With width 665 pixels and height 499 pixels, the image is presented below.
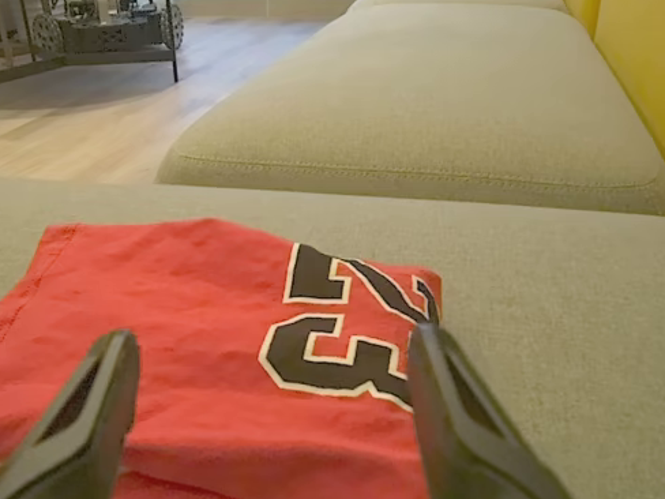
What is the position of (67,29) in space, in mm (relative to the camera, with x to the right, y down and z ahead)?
(-1158, -963, 2889)

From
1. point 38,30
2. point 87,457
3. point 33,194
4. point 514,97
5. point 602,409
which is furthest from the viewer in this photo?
point 38,30

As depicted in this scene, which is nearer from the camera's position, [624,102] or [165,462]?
[165,462]

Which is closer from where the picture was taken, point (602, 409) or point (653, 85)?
point (602, 409)

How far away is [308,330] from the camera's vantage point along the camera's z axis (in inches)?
10.49

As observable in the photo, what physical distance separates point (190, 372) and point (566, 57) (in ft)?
3.23

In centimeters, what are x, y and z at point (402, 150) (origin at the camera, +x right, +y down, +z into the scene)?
(7.0, -10.0, 70.9)

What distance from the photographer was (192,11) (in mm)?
4038

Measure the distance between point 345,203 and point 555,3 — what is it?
1.48 metres

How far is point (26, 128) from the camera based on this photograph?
6.567 ft

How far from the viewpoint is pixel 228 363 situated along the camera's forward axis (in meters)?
0.25

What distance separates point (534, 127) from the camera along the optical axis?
2.430 feet

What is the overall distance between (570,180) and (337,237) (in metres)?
0.33

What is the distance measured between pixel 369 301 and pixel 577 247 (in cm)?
19.6

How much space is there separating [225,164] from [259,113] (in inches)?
3.98

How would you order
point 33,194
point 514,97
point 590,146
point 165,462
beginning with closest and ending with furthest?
point 165,462, point 33,194, point 590,146, point 514,97

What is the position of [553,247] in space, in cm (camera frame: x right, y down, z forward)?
(13.3, 0.0, 42.3)

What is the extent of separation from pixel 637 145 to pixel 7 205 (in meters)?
0.62

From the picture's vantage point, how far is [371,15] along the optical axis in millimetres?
1435

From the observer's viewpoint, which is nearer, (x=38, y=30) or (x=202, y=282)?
(x=202, y=282)

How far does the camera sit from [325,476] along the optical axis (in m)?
0.22

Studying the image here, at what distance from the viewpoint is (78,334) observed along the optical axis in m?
0.27

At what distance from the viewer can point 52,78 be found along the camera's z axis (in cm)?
262.5
